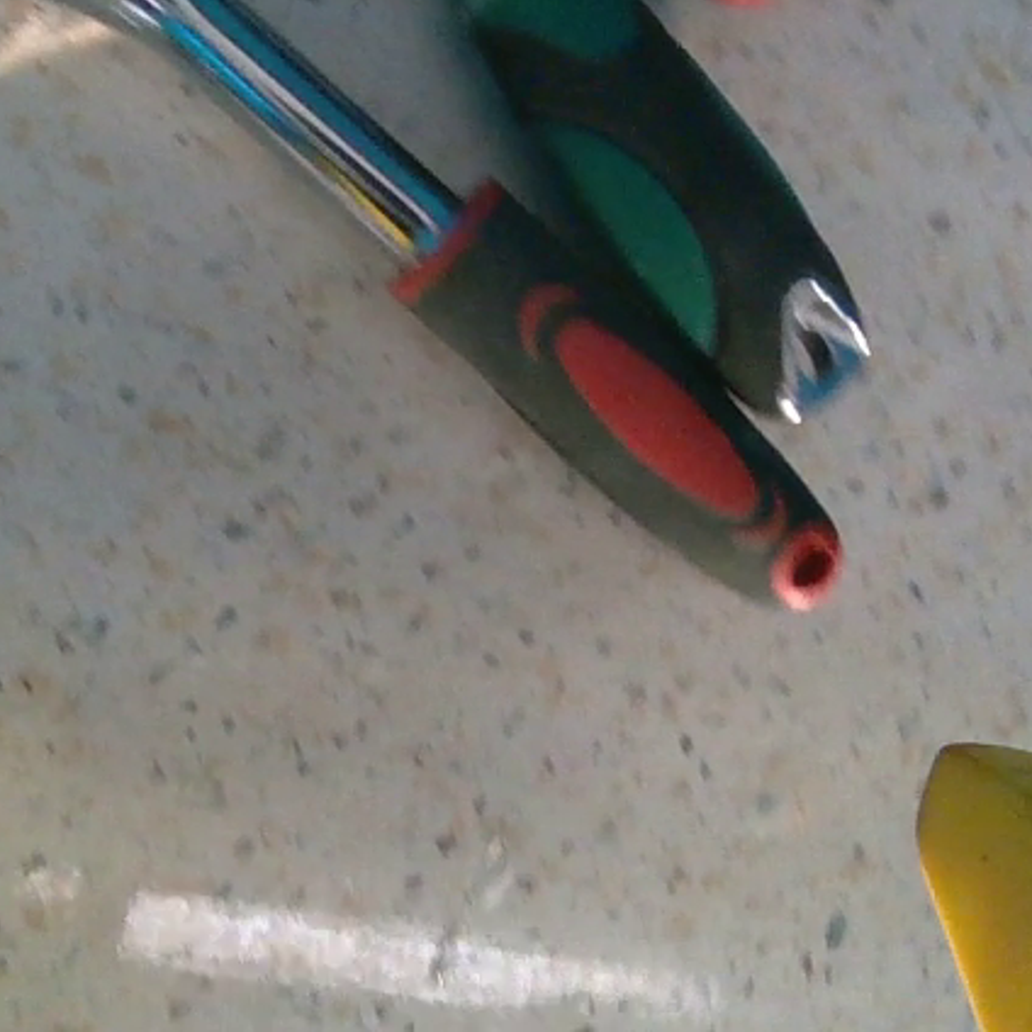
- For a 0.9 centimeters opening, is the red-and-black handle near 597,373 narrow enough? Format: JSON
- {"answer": false}
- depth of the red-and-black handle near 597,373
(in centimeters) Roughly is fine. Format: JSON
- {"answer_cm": 11}
